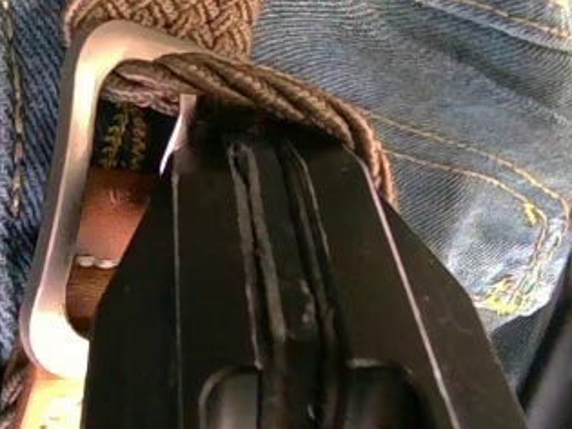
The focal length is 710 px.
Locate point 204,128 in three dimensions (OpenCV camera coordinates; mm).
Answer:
(-10, -11, 88)

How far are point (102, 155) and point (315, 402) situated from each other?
0.148 feet

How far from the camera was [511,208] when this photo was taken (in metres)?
0.154

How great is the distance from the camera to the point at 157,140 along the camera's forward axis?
9.4cm

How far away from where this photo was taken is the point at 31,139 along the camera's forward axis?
0.286 feet

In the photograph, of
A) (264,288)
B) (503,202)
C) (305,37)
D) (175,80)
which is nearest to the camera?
(264,288)

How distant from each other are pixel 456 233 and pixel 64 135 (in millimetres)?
88

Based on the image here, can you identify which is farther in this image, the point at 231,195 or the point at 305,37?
the point at 305,37

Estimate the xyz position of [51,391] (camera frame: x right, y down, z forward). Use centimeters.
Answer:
(-3.0, 2.3, 9.1)

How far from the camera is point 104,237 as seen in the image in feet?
0.300

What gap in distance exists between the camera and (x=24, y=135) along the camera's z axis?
87mm

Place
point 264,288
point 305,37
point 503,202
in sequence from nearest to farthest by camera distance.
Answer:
point 264,288
point 305,37
point 503,202

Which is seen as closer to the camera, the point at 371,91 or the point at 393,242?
the point at 393,242

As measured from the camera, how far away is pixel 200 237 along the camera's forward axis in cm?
6.8

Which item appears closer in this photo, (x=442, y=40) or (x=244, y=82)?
(x=244, y=82)

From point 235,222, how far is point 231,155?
1.5 cm

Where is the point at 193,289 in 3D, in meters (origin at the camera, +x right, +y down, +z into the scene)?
(-0.008, 0.007, 0.063)

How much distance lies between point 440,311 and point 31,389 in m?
0.054

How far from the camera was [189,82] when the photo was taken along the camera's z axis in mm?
87

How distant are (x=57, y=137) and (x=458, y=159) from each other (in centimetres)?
8.4

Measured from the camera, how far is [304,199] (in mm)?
74

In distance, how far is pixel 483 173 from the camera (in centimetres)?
14.7

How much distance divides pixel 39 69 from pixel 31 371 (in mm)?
39
